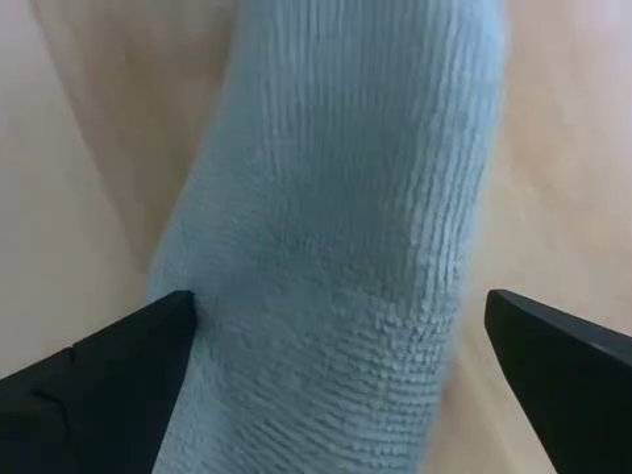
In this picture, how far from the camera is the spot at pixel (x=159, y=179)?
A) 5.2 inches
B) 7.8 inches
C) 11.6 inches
A)

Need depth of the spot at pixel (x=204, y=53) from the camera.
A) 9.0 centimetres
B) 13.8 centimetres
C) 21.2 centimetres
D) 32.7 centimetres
B)

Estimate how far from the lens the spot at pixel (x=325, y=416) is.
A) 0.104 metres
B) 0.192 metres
A)

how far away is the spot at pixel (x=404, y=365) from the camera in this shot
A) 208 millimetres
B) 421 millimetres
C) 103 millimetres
C)

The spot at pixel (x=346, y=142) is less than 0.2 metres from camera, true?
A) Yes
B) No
A)

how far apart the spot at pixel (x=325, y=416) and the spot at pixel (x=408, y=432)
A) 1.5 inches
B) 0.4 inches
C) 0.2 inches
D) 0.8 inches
D)

